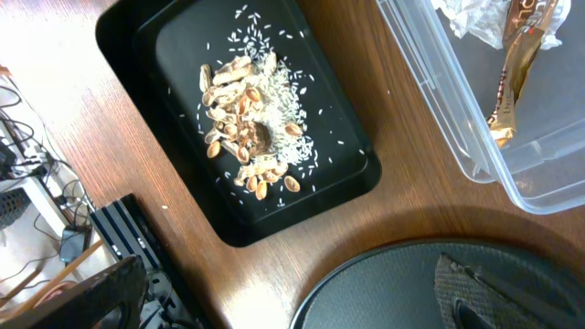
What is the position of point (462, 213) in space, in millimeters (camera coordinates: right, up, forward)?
(181, -52, 314)

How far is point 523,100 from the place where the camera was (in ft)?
0.900

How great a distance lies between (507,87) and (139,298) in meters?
0.292

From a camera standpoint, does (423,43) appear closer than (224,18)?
Yes

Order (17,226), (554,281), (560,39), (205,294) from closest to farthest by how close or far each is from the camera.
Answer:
(560,39), (554,281), (205,294), (17,226)

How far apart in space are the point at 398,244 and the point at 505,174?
15.8cm

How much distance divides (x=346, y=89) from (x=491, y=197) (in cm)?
18.8

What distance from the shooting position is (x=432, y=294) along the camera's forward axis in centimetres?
34.2

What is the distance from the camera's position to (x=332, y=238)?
0.346 metres

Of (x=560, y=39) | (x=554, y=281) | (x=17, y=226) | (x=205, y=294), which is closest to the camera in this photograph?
(x=560, y=39)

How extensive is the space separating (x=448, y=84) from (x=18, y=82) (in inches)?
19.18

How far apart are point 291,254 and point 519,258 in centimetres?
24.8

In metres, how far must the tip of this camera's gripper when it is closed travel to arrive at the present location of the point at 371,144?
0.215

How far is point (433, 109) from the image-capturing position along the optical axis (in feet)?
0.950

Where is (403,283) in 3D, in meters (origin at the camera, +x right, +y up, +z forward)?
(0.128, -0.139, 0.344)

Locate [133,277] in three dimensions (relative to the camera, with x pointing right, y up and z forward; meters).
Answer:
(-0.048, -0.034, 0.088)

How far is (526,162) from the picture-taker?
0.288 meters

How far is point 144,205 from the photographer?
376 mm

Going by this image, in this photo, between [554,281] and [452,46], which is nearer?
[452,46]

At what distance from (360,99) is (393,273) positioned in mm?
203

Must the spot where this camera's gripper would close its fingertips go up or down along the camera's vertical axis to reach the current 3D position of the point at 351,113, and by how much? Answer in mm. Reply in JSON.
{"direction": "up", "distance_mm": 85}

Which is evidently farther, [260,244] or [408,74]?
[260,244]

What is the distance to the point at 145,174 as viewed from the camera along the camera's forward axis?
1.191 feet

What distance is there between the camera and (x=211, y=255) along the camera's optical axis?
0.380 meters

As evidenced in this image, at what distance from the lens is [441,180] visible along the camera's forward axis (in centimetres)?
30.8

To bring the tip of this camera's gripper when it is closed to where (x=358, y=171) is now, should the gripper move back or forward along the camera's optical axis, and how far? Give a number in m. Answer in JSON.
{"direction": "forward", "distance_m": 0.222}

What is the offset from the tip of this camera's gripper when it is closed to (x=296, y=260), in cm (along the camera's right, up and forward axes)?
(0.5, -8.2, 26.6)
